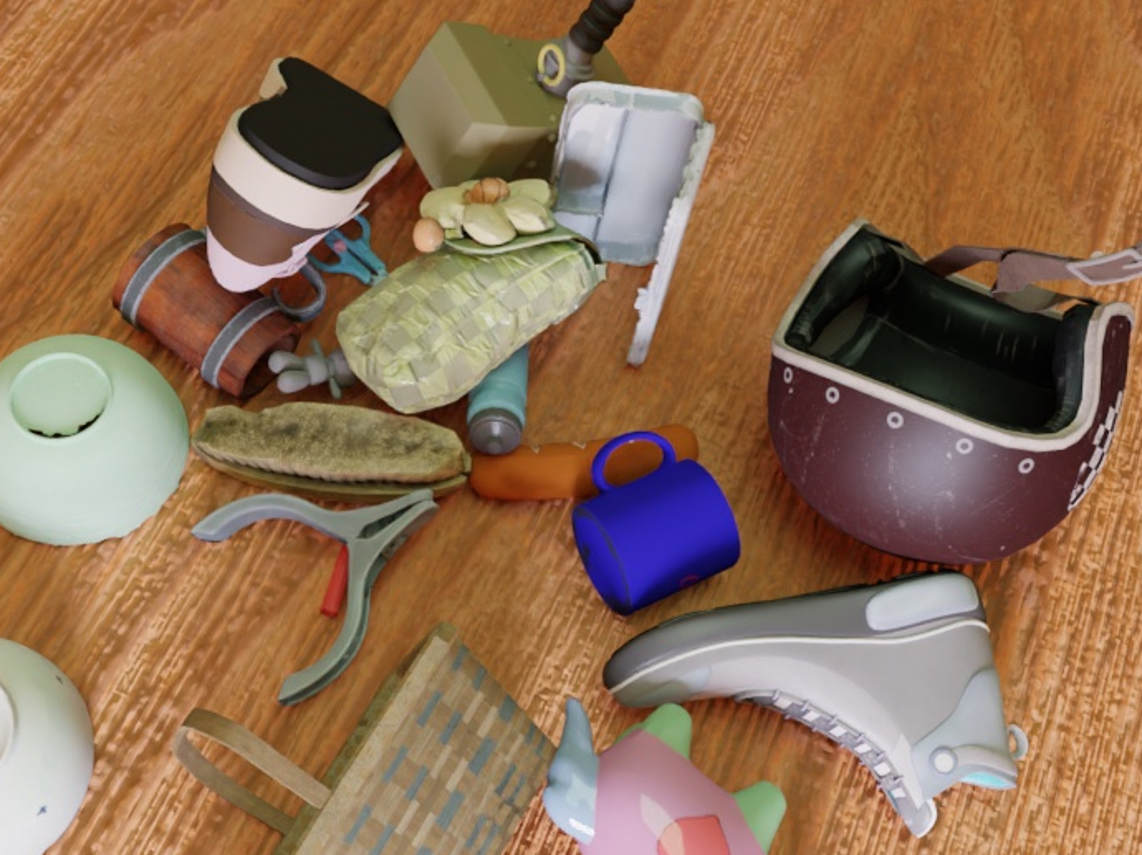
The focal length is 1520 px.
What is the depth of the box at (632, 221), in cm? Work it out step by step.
Edge pixels: (702, 107), (626, 357)
True size across the view ≈ 18.1 cm
Size in the image = √((702 − 626)² + (357 − 107)²) = 261 px
Depth = focal length × true size ÷ size in the image = 1520 × 18.1 ÷ 261 = 105.4 cm
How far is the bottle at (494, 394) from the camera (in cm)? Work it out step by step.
Edge pixels: (516, 351), (511, 453)
True size across the view ≈ 7.1 cm
Size in the image = √((516 − 511)² + (453 − 351)²) = 102 px
Depth = focal length × true size ÷ size in the image = 1520 × 7.1 ÷ 102 = 105.8 cm
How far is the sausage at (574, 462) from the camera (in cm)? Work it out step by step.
Edge pixels: (467, 484), (698, 449)
True size across the view ≈ 16.1 cm
Size in the image = √((698 − 467)² + (484 − 449)²) = 234 px
Depth = focal length × true size ÷ size in the image = 1520 × 16.1 ÷ 234 = 104.6 cm
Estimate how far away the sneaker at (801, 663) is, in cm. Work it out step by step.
Edge pixels: (608, 690), (989, 629)
True size across the view ≈ 24.5 cm
Size in the image = √((989 − 608)² + (690 − 629)²) = 386 px
Depth = focal length × true size ÷ size in the image = 1520 × 24.5 ÷ 386 = 96.5 cm
